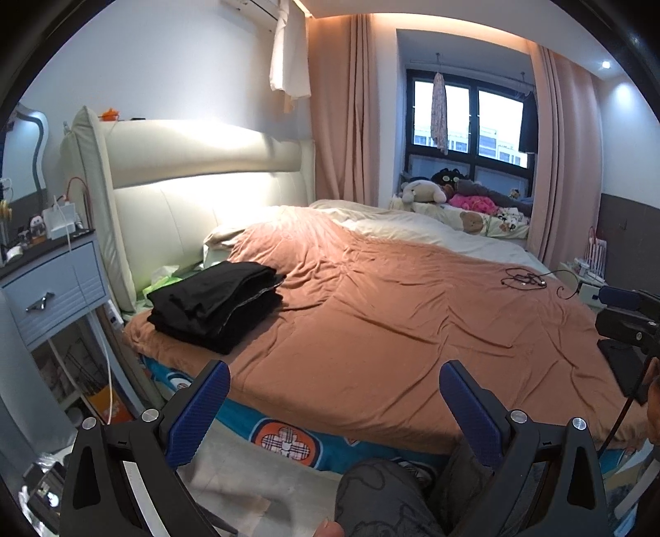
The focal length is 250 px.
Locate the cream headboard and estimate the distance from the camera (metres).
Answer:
[198,174], 0.897 metres

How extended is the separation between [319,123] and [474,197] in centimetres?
137.9

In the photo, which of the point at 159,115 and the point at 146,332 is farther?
the point at 159,115

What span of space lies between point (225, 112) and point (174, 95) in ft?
1.13

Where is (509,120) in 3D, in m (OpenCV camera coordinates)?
(1.893, -1.761, 1.769)

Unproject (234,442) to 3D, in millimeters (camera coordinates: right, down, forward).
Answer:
(-326, 521, 683)

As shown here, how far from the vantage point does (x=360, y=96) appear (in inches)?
57.36

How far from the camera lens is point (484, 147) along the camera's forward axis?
2.04 meters

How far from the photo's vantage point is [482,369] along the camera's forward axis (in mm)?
472

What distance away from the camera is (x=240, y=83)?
1.03 m

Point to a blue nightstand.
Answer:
(54,284)

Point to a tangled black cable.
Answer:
(527, 281)

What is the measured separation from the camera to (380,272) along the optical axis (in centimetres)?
93.2

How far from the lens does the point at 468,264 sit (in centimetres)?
106.4

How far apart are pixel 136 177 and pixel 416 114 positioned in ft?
8.45

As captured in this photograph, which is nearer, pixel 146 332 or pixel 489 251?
pixel 146 332

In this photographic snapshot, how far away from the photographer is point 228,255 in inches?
34.76

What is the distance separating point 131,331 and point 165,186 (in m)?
0.53

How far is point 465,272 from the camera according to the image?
0.97 m

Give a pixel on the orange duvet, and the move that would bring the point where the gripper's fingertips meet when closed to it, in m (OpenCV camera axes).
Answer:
(392, 330), offset (0.150, 0.077, 0.480)
